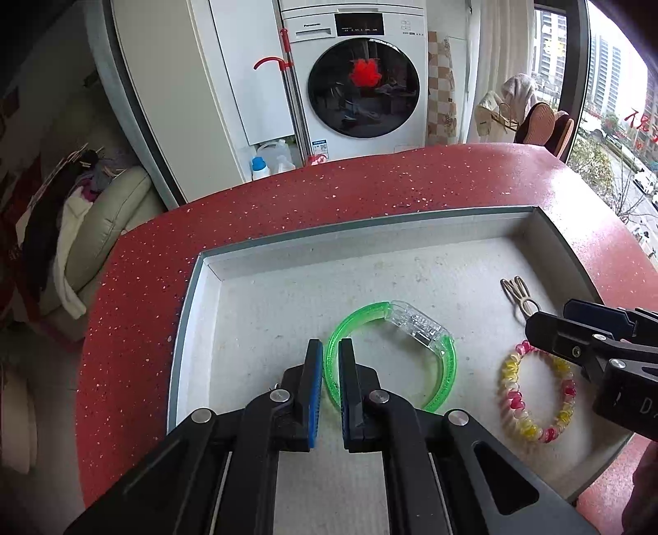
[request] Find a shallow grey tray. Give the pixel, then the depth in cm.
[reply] (x=370, y=238), 17.9cm
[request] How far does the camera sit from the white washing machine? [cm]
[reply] 79.6
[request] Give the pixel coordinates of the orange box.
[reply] orange box not visible
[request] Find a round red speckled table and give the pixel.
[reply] (x=370, y=185)
